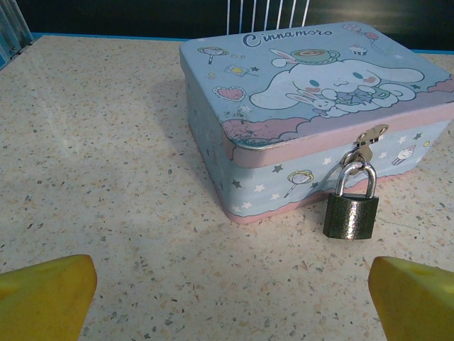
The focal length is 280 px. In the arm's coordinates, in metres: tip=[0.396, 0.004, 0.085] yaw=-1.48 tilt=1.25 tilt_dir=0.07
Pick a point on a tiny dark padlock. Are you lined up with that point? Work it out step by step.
Tiny dark padlock: pixel (351, 215)
Going straight down, the gripper lands at: (223, 332)
Offset right in the picture ≈ 0.079 m
Offset up in the picture ≈ 0.061 m
Picture right, in the arm's axes = (cos(yaw), sin(yaw)) = (cos(-1.48), sin(-1.48)) = (0.091, -0.996)
Picture up, in the arm's axes = (-sin(yaw), cos(yaw)) = (0.996, 0.091)
Move = offset right × picture right + offset up × picture up = 0.079 × (0.091, -0.996) + 0.061 × (0.996, 0.091) = (0.068, -0.073) m
Goal = tip + move = (0.396, 0.004) + (0.068, -0.073) = (0.464, -0.069) m
Distance to move = √(0.068² + (-0.073)²) = 0.100 m
Lined up (within 0.02 m)? 0.100 ≥ 0.02, so no
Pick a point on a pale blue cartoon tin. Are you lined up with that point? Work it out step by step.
Pale blue cartoon tin: pixel (312, 106)
Going straight down, the gripper lands at: (223, 332)
Offset right in the picture ≈ 0.047 m
Offset up in the picture ≈ 0.099 m
Picture right, in the arm's axes = (cos(yaw), sin(yaw)) = (cos(-1.48), sin(-1.48)) = (0.091, -0.996)
Picture up, in the arm's axes = (-sin(yaw), cos(yaw)) = (0.996, 0.091)
Move = offset right × picture right + offset up × picture up = 0.047 × (0.091, -0.996) + 0.099 × (0.996, 0.091) = (0.103, -0.038) m
Goal = tip + move = (0.396, 0.004) + (0.103, -0.038) = (0.499, -0.034) m
Distance to move = √(0.103² + (-0.038)²) = 0.110 m
Lined up (within 0.02 m)? 0.110 ≥ 0.02, so no
